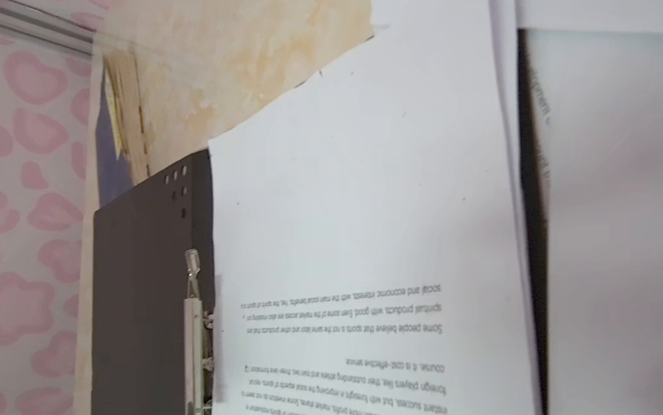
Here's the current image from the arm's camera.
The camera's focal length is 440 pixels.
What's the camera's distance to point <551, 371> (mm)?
Approximately 116 mm
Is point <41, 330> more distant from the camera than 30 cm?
Yes
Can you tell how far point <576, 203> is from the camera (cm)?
Approximately 11.6 cm
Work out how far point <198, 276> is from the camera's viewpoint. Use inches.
Approximately 11.6 in
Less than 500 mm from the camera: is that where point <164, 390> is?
Yes
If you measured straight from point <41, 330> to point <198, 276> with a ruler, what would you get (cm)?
Approximately 50.1 cm
